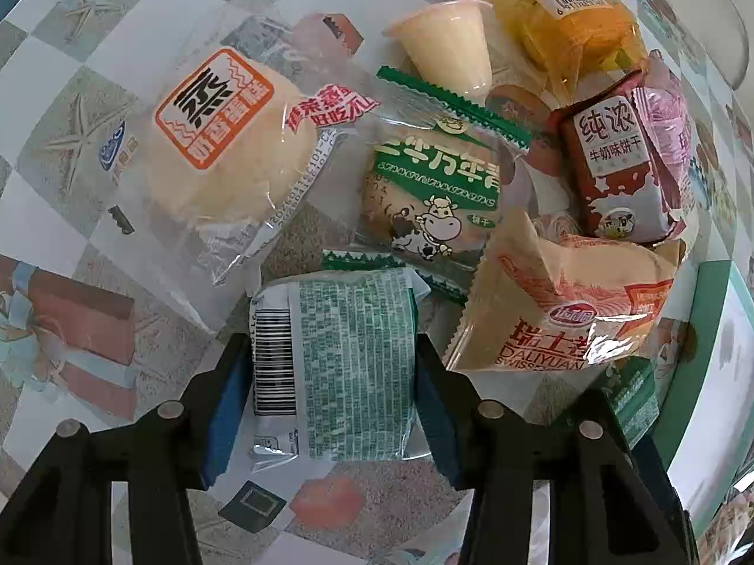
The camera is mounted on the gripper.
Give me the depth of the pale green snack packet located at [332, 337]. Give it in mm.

104 mm

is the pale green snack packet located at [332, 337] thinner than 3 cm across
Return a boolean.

False

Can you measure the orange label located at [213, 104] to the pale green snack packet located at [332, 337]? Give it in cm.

7.4 cm

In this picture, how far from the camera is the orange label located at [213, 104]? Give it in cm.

8.6 cm

